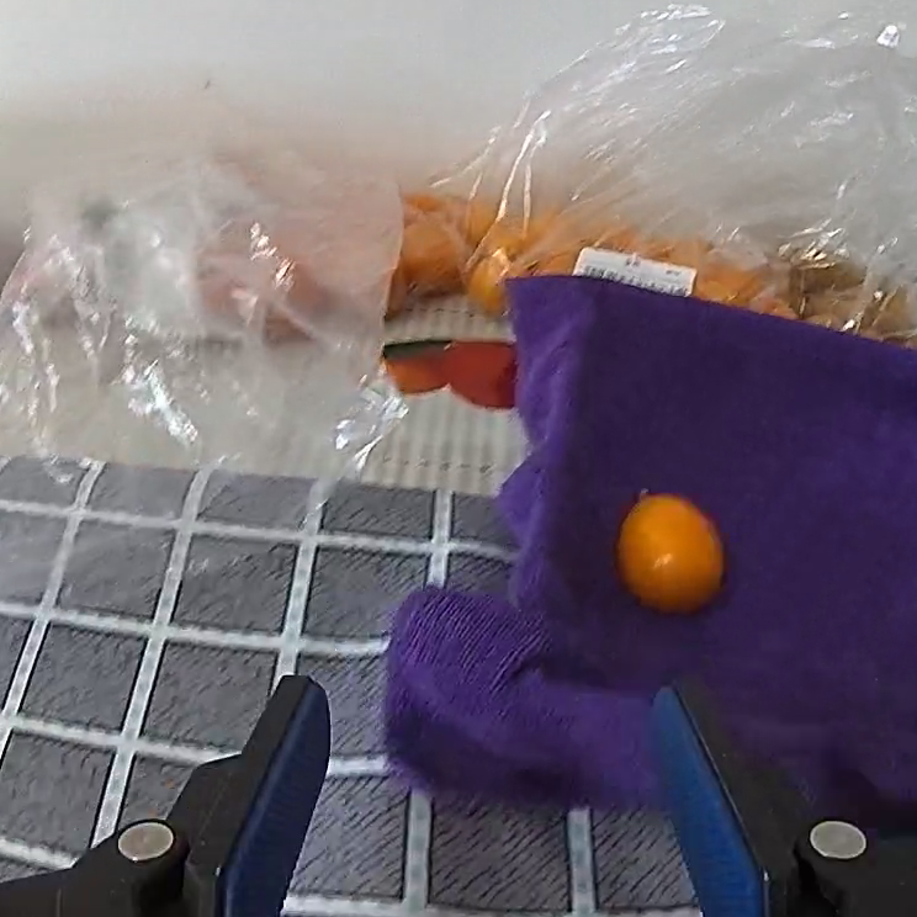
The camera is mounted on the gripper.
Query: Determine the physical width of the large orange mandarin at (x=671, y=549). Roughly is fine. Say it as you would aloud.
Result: Thirty-two millimetres
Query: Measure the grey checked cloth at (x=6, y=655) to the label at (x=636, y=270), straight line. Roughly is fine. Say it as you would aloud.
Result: Three hundred five millimetres
